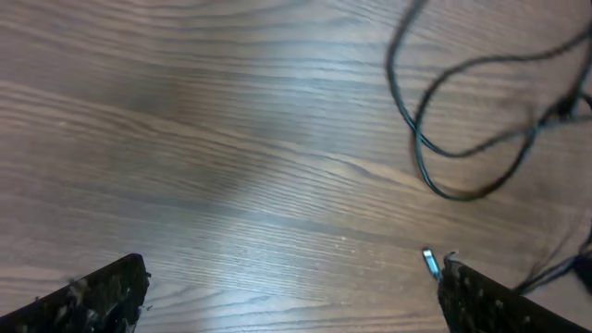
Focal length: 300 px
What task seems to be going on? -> Probably handling a cable
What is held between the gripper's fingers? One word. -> Nothing
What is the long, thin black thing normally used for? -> It carries power or signals between devices.
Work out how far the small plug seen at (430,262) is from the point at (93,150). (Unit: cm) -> That's roughly 35.4 centimetres.
